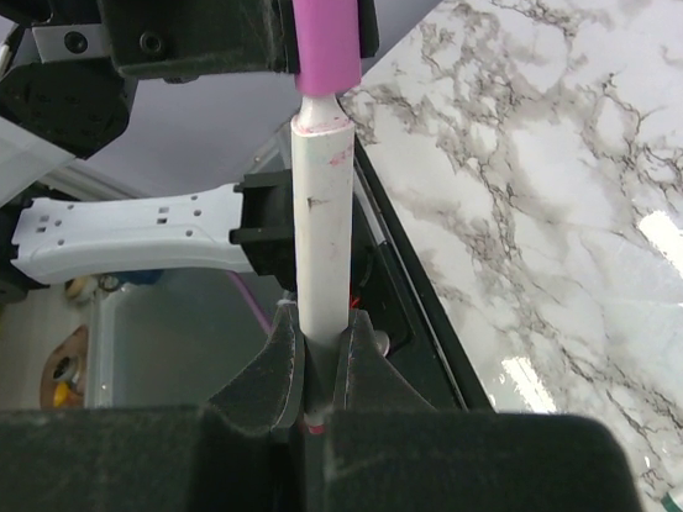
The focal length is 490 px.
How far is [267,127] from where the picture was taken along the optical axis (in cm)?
68.9

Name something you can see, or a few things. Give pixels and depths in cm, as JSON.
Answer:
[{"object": "pink cap", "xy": [326, 21], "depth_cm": 7.9}, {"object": "white pen", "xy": [322, 206], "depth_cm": 10.0}]

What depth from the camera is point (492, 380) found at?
0.367 meters

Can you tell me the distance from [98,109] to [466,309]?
0.300 m

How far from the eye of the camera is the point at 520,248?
39.0cm

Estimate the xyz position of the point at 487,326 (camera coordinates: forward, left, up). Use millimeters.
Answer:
(385, -116, -56)

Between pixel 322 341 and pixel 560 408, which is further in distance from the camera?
pixel 560 408

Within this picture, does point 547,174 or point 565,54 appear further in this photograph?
point 565,54

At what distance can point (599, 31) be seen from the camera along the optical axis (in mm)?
413

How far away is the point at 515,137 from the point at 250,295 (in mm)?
346

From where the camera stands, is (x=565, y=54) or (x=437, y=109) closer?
(x=565, y=54)

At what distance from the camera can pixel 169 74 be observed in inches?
4.87

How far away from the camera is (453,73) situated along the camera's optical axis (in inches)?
20.03

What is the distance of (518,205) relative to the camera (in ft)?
1.330

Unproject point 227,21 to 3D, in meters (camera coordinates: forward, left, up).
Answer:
(0.100, 0.024, 0.049)

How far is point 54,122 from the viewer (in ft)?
0.837

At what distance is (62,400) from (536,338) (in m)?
2.445

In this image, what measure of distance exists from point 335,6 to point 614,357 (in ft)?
1.053
